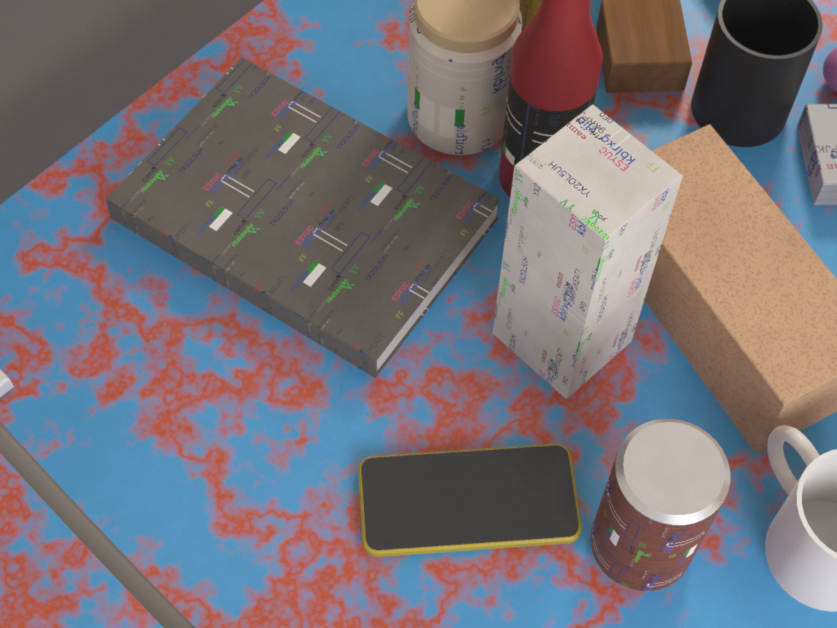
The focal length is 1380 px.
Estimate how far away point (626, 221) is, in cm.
78.2
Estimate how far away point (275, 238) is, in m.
0.980
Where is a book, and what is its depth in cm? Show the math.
Pixel: (306, 213)
Edge pixels: (173, 128), (442, 291)
Apparent span = √((442 − 173)² + (291 − 128)²) = 315 px
Physical span ≈ 23.7 cm
Depth = focal length × physical span / apparent span = 1380 × 23.7 / 315 = 103.8 cm
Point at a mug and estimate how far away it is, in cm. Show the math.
Pixel: (790, 528)
Edge pixels: (801, 432), (801, 602)
Apparent span = 602 − 432 = 170 px
Physical span ≈ 10.9 cm
Depth = focal length × physical span / apparent span = 1380 × 10.9 / 170 = 88.5 cm
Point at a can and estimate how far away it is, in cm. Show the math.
Pixel: (659, 504)
Edge pixels: (607, 480), (707, 530)
Apparent span = √((707 − 607)² + (530 − 480)²) = 112 px
Physical span ≈ 6.3 cm
Depth = focal length × physical span / apparent span = 1380 × 6.3 / 112 = 77.6 cm
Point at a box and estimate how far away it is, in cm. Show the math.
Pixel: (745, 294)
Edge pixels: (669, 335), (802, 238)
Apparent span = √((802 − 669)² + (335 − 238)²) = 165 px
Physical span ≈ 11.2 cm
Depth = focal length × physical span / apparent span = 1380 × 11.2 / 165 = 93.7 cm
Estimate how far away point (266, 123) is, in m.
1.032
